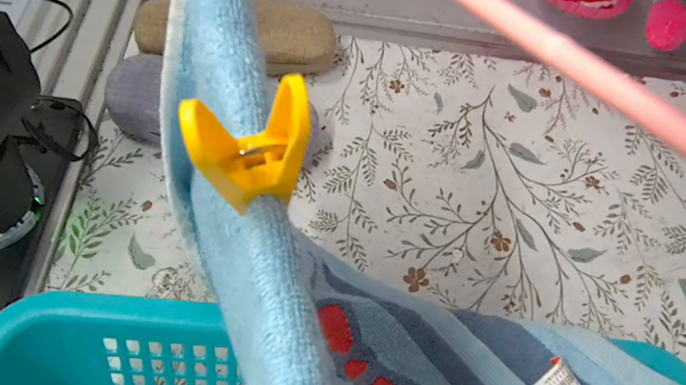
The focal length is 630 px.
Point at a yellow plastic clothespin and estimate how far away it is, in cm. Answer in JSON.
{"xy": [257, 164], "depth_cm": 13.9}
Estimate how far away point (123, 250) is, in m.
0.431
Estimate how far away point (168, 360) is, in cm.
31.0
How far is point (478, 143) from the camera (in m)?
0.529
